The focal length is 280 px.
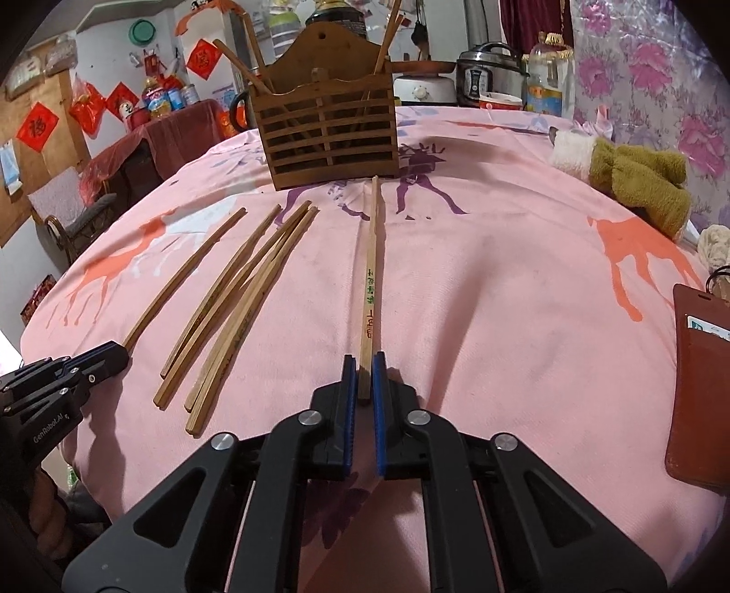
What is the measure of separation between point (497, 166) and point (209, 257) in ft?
1.029

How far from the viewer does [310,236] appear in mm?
217

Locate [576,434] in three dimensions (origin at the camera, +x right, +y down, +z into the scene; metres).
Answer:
(0.091, 0.062, 0.084)

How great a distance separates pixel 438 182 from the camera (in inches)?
10.06

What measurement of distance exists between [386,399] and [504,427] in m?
0.054

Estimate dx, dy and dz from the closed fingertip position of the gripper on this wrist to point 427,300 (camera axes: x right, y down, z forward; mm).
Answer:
(32, -32, 17)

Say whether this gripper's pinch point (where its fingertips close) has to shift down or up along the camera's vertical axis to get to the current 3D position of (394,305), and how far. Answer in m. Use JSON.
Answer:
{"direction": "up", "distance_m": 0.029}

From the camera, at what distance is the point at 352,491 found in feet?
0.265

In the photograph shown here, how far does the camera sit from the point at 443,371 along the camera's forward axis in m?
0.119

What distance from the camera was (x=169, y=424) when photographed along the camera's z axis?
0.359ft

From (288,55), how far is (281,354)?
12.72 inches

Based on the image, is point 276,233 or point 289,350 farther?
point 276,233

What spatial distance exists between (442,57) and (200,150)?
6.489ft

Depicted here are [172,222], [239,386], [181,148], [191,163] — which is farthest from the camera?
[181,148]

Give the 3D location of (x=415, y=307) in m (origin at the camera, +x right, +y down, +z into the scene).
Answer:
(0.026, 0.008, 0.146)

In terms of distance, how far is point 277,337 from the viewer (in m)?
0.146

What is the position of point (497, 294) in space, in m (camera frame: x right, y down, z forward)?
(0.074, 0.001, 0.146)

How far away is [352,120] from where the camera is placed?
0.794ft

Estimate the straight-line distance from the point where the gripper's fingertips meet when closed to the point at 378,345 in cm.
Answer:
1.2

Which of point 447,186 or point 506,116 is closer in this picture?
point 447,186

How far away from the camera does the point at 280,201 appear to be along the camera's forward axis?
0.273 meters

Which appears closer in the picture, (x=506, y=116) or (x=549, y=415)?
(x=549, y=415)

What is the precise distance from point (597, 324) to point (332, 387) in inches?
5.85

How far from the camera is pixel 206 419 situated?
112mm

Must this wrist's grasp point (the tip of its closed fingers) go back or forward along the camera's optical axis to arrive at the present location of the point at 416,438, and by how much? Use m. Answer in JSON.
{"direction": "back", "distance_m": 0.056}

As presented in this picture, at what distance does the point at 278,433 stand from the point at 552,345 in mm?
130

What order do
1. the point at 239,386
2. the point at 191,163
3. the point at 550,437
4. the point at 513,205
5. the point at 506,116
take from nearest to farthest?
the point at 550,437, the point at 239,386, the point at 513,205, the point at 506,116, the point at 191,163
